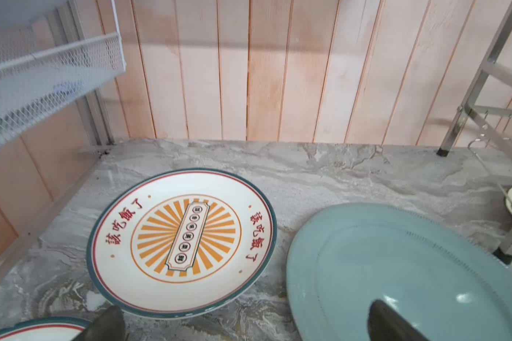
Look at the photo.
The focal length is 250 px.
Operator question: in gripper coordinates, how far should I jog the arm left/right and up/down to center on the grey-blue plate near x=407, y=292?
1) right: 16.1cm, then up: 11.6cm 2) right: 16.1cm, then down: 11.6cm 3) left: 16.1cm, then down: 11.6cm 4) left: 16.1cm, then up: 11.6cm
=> 2) right: 16.1cm, then down: 11.6cm
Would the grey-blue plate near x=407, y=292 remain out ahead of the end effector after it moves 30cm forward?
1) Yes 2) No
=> 2) No
